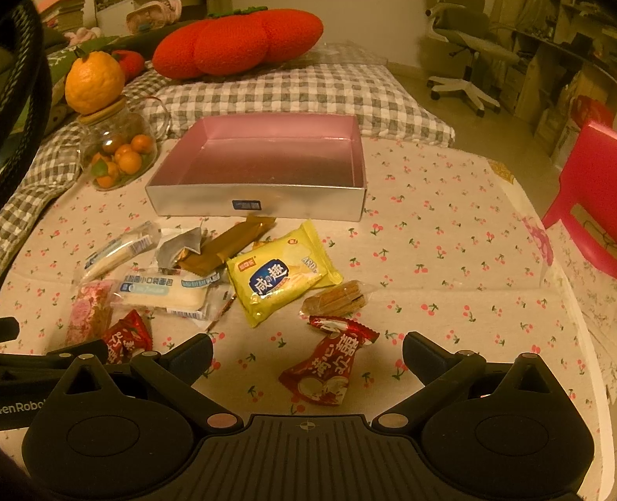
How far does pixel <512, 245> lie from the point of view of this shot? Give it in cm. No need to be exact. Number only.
31
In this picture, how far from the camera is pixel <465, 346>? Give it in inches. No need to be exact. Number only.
9
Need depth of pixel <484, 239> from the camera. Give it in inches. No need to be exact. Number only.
12
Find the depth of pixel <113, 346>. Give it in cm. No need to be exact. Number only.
19
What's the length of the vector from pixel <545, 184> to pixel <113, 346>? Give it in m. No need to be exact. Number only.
1.64
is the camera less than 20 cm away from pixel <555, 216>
No
